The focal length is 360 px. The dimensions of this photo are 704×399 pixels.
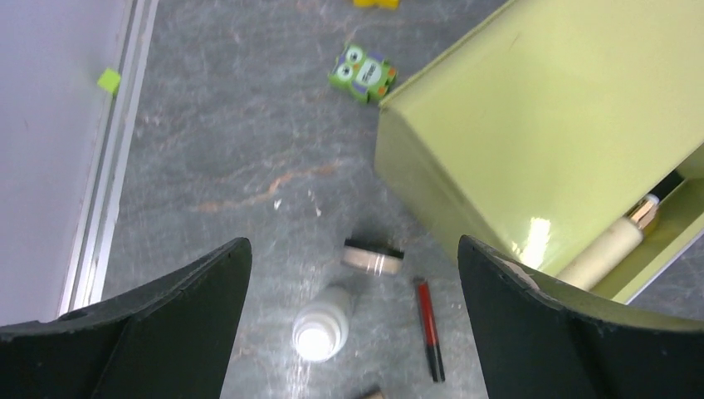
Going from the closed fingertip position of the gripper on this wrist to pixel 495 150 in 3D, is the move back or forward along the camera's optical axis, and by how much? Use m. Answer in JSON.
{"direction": "forward", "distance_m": 0.064}

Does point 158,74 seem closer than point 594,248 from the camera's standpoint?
No

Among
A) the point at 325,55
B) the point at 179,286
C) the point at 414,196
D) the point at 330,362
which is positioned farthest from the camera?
the point at 325,55

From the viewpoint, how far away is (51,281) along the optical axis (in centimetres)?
42.3

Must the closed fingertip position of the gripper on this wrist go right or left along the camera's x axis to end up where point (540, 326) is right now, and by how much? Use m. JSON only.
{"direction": "right", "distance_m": 0.045}

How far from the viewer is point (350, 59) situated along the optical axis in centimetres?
40.9

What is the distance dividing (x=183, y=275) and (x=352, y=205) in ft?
1.01

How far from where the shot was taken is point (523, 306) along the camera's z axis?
9.2cm

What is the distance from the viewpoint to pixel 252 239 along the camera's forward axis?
0.40 m

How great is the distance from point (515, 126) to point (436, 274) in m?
0.22

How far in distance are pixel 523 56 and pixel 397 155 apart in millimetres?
106

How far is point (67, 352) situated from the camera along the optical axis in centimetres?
5.4

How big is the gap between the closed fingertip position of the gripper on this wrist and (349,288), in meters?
0.26

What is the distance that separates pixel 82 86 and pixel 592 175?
1.814ft

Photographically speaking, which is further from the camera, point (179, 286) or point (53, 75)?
point (53, 75)

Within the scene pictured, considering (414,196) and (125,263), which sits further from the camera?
(125,263)

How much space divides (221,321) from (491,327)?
0.282 feet

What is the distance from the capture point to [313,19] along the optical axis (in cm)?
43.6

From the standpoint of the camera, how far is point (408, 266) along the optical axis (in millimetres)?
394

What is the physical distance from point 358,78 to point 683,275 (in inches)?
16.42

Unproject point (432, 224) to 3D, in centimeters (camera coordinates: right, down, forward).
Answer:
(7.3, 2.3, 34.7)

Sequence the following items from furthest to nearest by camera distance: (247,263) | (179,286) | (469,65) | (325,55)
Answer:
(325,55), (469,65), (247,263), (179,286)

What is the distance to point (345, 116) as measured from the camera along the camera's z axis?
41.8 centimetres

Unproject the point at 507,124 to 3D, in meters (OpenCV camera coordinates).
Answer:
(0.090, -0.046, 0.214)

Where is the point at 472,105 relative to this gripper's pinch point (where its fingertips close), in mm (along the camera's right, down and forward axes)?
(70, -75, 63)

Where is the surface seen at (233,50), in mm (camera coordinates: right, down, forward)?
(-150, -182, 433)

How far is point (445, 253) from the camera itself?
393mm
